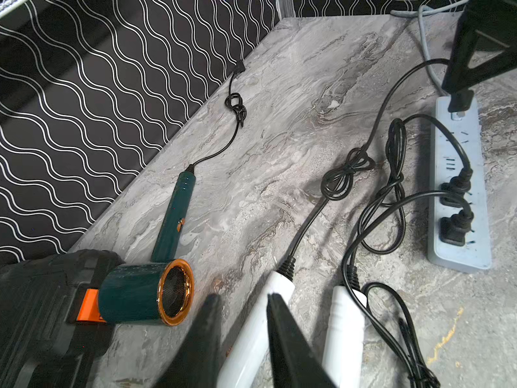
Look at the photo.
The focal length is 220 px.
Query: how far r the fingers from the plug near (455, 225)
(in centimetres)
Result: roughly 24.1 cm
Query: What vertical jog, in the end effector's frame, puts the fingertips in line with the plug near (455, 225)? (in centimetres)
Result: down 4.5 cm
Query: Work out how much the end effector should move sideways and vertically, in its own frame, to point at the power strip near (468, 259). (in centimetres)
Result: right 22.0 cm, down 7.2 cm
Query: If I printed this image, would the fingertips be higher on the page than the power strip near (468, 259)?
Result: no
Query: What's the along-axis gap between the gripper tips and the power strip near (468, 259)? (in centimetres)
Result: roughly 9.7 cm
